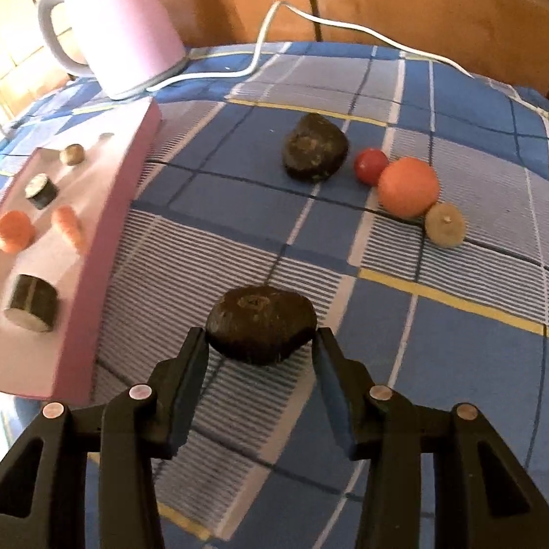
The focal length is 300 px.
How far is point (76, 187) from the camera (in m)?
0.254
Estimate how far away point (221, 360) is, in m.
0.139
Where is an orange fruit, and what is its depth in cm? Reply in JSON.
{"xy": [408, 185], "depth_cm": 15.3}
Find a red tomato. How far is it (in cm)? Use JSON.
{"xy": [370, 163], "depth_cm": 18.1}
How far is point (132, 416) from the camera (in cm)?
6.5
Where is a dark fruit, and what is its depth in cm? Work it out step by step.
Pixel: (256, 324)
Edges: (210, 313), (312, 337)
Apparent size = √((312 - 210)² + (337 - 313)²) = 105 px
Physical size ≈ 4.1 cm
Depth = focal length · physical size / apparent size = 300 · 4.1 / 105 = 11.7 cm
